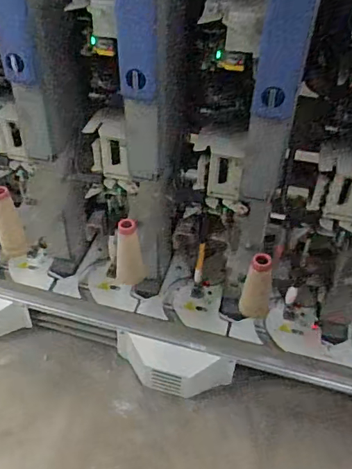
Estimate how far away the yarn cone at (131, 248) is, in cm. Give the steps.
Edges: (132, 219), (130, 286)
Physical size ≈ 15.8 cm
Size in the image = √((132 - 130)² + (286 - 219)²) = 67 px
Focal length ≈ 480 px
Depth = focal length · physical size / size in the image = 480 · 15.8 / 67 = 113.2 cm
